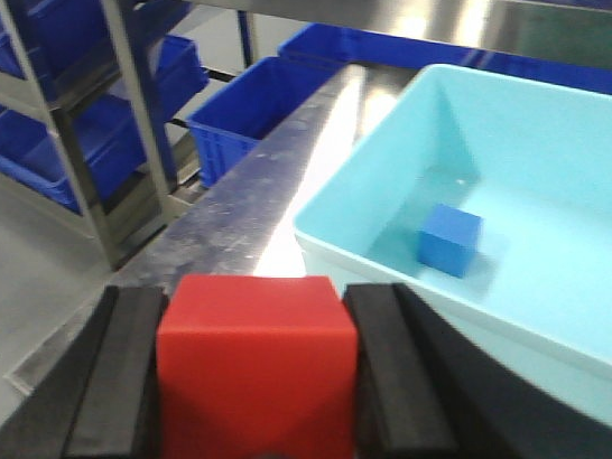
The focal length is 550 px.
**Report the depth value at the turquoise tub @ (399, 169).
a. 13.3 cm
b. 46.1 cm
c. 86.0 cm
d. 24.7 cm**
b.

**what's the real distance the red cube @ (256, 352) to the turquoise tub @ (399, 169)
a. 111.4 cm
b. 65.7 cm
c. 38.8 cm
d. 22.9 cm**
c.

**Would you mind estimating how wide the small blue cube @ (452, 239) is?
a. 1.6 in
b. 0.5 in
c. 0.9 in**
a.

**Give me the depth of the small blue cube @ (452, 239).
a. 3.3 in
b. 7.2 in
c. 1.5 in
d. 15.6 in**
d.

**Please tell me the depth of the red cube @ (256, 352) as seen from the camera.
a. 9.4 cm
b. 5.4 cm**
a.

